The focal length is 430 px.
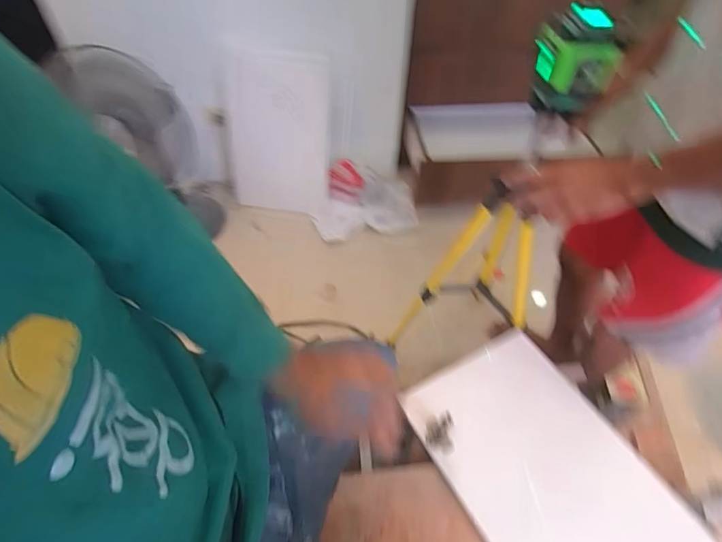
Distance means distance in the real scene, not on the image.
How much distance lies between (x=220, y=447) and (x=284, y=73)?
1266 mm

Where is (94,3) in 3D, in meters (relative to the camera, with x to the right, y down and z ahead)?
(-0.777, -0.780, 1.273)

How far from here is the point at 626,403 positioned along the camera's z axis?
3.046 feet

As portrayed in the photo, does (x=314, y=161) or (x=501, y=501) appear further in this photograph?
(x=314, y=161)

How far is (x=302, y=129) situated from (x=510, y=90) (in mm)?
806

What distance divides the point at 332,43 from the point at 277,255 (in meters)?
0.698

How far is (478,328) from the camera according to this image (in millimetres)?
1156

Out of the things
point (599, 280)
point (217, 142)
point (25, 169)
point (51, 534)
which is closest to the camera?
point (25, 169)

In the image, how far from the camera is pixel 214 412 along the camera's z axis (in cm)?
41.6

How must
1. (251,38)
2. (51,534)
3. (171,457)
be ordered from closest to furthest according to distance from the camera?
(51,534) → (171,457) → (251,38)

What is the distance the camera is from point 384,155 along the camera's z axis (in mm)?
1628

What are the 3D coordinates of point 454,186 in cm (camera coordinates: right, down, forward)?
(32.5, -29.4, 147.6)

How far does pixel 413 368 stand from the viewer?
116.5 cm

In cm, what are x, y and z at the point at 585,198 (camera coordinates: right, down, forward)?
(32.0, -10.3, 60.0)

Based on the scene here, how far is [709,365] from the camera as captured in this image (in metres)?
1.278

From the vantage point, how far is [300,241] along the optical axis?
1558 millimetres

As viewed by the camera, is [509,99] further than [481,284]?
Yes

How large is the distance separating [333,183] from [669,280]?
112.8 cm

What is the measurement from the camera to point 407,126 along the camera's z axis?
1.599 metres

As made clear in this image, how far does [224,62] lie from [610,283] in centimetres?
128.0

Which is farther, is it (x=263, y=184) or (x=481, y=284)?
(x=263, y=184)

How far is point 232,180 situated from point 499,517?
4.658ft

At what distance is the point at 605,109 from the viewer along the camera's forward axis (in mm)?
725
